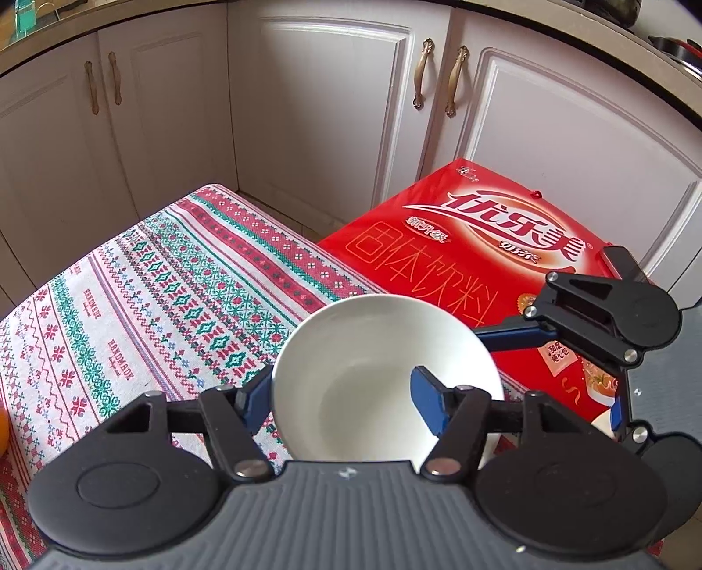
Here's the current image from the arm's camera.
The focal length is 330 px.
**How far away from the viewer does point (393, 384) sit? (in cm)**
Its depth is about 17.3 cm.

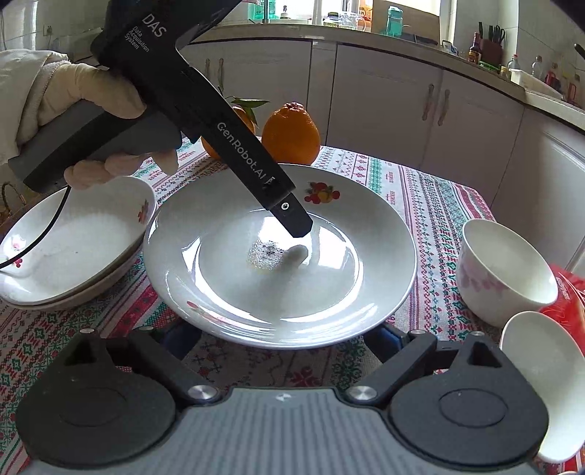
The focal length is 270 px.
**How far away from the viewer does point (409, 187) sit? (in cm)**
Its depth is about 36.8 cm.

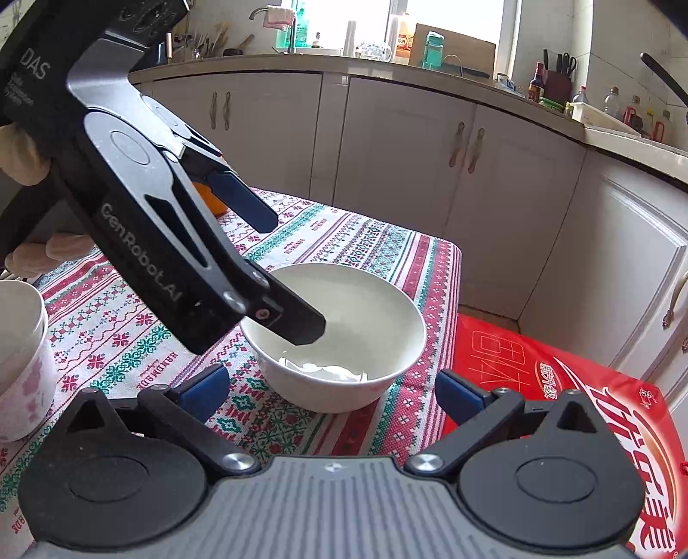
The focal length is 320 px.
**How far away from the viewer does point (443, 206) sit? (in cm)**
Its depth is about 93.9 cm.

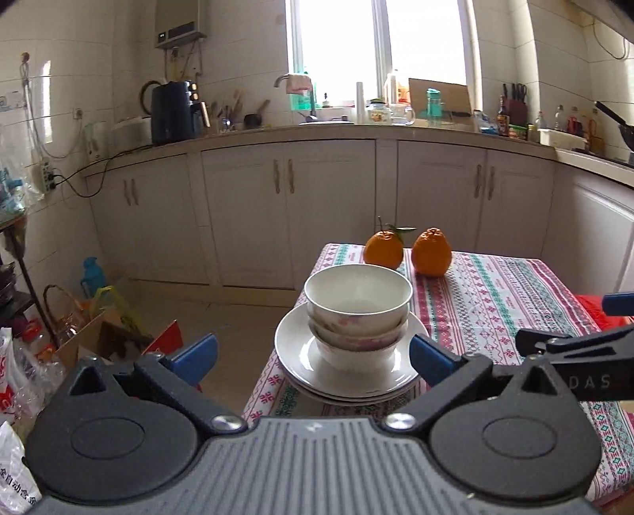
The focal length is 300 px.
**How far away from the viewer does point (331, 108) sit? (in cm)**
Its depth is about 147.6 cm.

